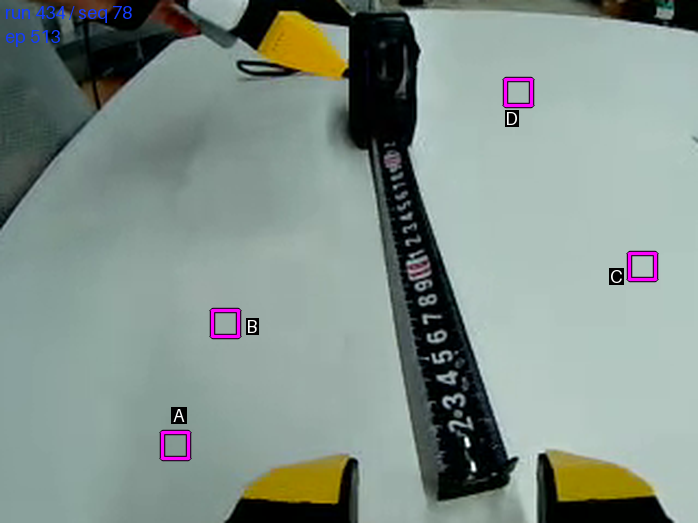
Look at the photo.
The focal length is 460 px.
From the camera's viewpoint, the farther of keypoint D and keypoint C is keypoint D.
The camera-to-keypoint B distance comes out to 0.205m.
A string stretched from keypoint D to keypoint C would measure 0.227m.
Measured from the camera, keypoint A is 0.161m away.
